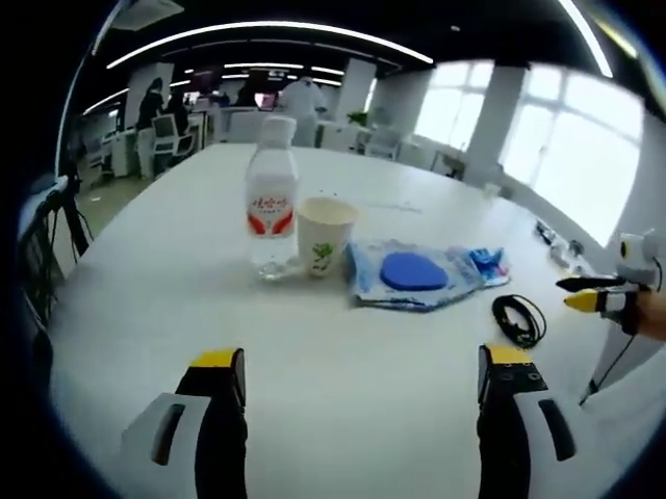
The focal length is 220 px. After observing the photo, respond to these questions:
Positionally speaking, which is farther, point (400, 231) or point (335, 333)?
point (400, 231)

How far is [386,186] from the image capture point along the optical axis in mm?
659

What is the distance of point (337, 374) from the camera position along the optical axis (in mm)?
177

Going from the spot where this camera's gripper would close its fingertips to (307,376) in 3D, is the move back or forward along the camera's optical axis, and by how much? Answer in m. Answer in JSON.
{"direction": "forward", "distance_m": 0.045}

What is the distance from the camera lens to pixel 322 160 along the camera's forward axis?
759mm

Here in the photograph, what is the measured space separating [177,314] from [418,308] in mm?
281

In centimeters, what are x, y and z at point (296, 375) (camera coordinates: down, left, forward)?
(10.4, 5.0, 16.7)

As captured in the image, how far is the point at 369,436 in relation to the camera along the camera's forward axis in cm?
13.5

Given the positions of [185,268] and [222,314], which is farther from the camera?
[185,268]

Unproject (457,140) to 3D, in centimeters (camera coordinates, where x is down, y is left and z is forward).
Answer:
(-188.3, -167.9, 297.0)

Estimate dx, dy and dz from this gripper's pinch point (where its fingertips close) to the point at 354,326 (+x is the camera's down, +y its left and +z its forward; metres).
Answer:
(0.024, -0.003, 0.102)

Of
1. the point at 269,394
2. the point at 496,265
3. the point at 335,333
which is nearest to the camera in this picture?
the point at 269,394

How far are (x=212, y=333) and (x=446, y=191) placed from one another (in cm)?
92.0

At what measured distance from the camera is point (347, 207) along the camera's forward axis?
26.8cm

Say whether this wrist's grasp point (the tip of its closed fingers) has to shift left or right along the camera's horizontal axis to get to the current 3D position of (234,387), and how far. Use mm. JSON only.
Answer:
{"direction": "left", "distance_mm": 47}

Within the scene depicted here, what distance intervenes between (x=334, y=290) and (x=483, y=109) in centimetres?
357.4

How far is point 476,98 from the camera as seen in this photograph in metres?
2.381

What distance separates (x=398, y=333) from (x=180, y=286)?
260 millimetres

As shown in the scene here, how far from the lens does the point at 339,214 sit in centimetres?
26.3

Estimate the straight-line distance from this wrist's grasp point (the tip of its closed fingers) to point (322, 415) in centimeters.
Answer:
8.3

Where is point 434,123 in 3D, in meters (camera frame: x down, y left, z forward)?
(-2.527, -1.520, 3.449)

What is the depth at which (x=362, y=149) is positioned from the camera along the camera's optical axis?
3.032 meters

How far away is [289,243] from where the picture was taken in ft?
0.782

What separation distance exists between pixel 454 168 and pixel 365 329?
3.119m

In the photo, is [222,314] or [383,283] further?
[383,283]

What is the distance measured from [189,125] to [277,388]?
3343mm

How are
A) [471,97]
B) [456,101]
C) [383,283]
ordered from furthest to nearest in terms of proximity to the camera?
1. [456,101]
2. [471,97]
3. [383,283]
